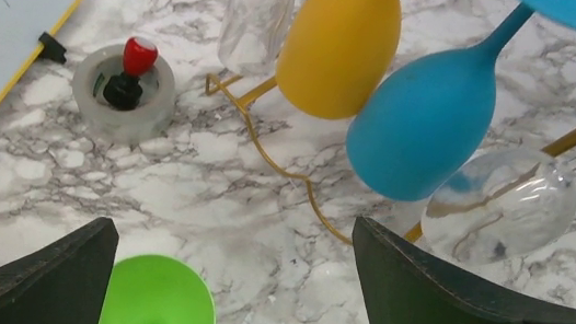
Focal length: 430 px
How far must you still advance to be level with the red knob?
30.6 centimeters.

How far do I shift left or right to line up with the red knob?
11.5 centimeters to the left.

